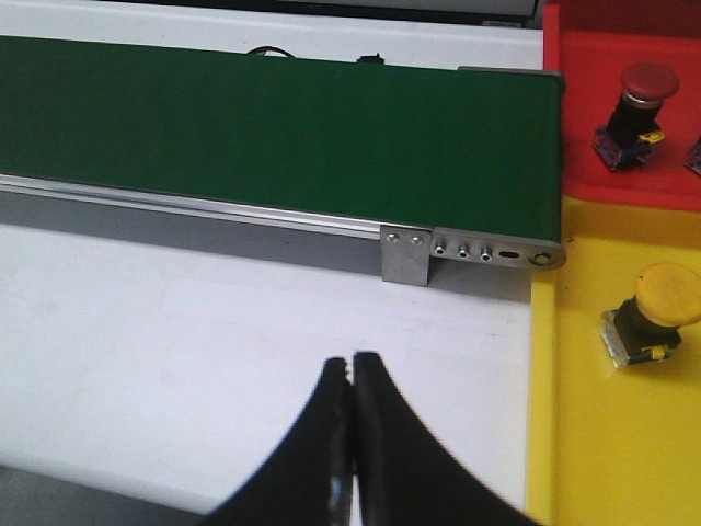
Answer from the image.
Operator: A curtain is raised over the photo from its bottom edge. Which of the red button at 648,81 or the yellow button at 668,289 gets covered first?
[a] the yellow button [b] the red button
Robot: [a] the yellow button
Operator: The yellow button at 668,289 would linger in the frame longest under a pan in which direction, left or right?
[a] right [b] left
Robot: [a] right
